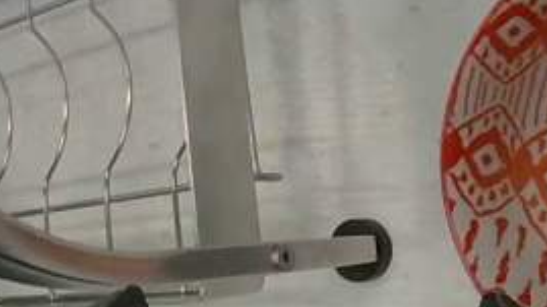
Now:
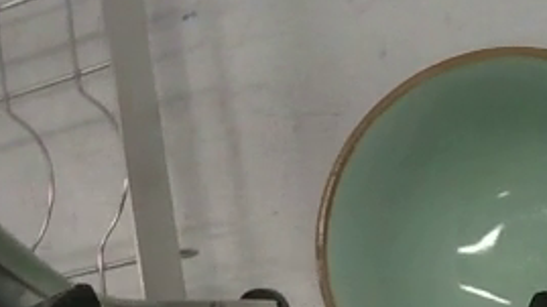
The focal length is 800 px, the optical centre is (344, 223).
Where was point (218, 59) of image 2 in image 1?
out of view
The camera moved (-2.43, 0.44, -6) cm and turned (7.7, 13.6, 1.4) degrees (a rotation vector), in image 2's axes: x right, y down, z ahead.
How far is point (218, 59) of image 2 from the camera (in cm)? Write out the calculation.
Same point in image 1: out of view, so can't triangulate
Depth ≈ 36.3 cm
